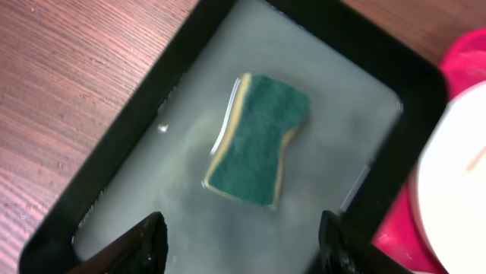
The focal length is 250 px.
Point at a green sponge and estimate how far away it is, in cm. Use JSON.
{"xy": [270, 106], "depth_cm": 17.3}
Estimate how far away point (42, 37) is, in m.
0.192
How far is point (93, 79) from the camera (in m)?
0.193
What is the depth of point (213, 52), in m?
0.201
